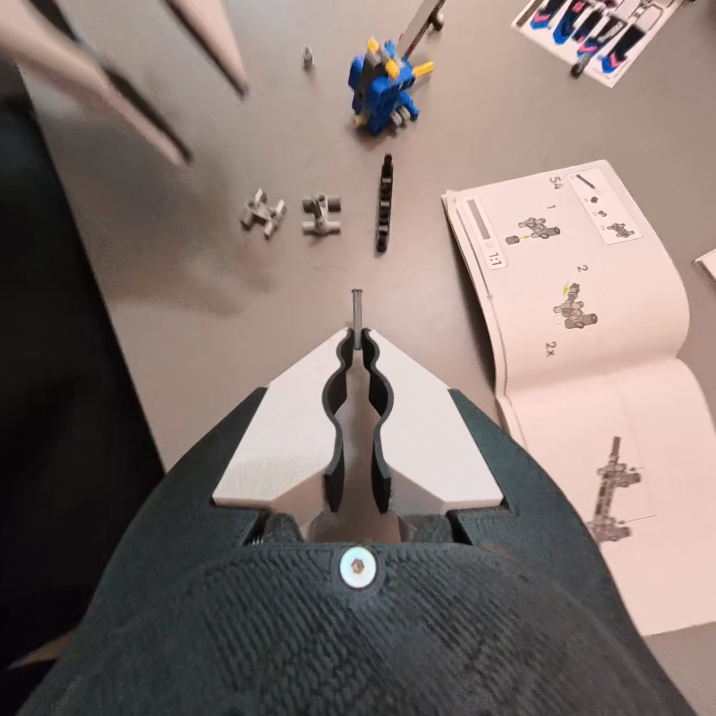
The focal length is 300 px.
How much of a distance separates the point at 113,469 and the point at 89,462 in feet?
0.042

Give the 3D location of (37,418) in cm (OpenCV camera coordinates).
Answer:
(-16.8, 3.2, 15.8)

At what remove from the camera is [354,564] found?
0.052 metres

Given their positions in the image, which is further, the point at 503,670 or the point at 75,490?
the point at 75,490

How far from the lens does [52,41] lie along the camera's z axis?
80 millimetres

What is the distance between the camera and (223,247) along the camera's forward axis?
7.69 inches

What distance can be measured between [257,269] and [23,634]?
9.69 inches

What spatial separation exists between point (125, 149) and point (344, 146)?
0.494ft

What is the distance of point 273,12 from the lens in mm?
212

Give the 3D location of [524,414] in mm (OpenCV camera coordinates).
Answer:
(94, 32, 169)

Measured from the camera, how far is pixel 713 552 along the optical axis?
0.519 feet

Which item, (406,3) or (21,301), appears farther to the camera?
(406,3)

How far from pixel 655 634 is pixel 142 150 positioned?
419mm

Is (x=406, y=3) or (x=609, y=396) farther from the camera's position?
(x=406, y=3)

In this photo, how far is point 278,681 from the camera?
1.52 inches

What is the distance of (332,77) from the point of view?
0.671ft

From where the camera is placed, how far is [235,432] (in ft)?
0.259

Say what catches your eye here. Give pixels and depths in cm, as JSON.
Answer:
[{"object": "open instruction booklet", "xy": [562, 310], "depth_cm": 16.3}, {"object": "thin dark grey axle", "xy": [356, 311], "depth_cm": 16.0}, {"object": "black beam", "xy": [384, 203], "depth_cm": 18.5}, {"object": "sticker sheet", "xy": [593, 35], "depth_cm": 19.8}]
